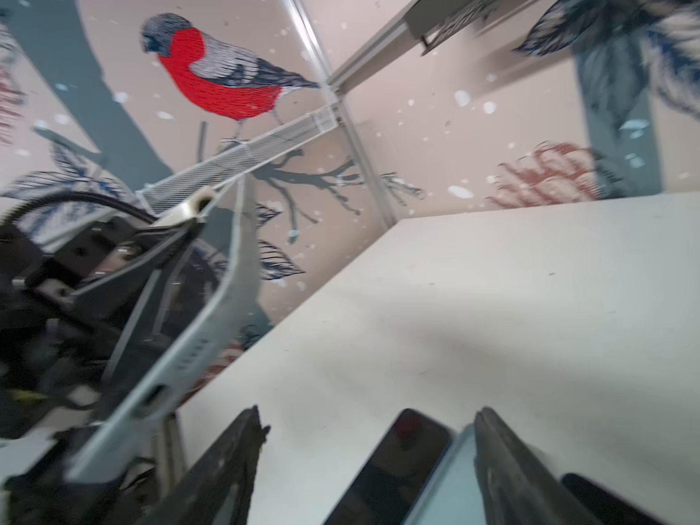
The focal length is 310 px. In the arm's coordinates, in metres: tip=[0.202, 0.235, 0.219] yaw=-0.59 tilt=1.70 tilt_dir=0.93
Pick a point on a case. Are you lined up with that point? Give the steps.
Case: pixel (453, 485)
Going straight down, the gripper lands: below the picture
Error right in the picture ≈ -0.011 m
Error up in the picture ≈ 0.115 m
Picture right, in the arm's axes = (cos(yaw), sin(yaw)) = (cos(-0.59), sin(-0.59)) = (0.831, -0.556)
Picture up, in the arm's axes = (-sin(yaw), cos(yaw)) = (0.556, 0.831)
Move = error right × picture right + error up × picture up = -0.011 × (0.831, -0.556) + 0.115 × (0.556, 0.831) = (0.055, 0.102) m
Goal = tip + move = (0.202, 0.235) + (0.055, 0.102) = (0.257, 0.337) m
Distance to move = √(0.055² + 0.102²) = 0.116 m
Lined up (within 0.02 m)? 0.116 ≥ 0.02, so no
